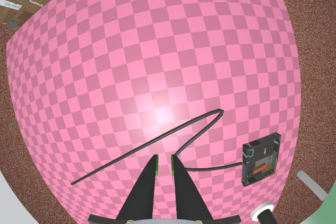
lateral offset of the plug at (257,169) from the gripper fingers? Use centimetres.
21.3 centimetres right, more or less.

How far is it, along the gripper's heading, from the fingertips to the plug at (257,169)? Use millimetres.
80 millimetres from the fingertips.

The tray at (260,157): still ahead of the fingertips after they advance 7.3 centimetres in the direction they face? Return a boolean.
True

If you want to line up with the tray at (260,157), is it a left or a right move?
Right, that's it.

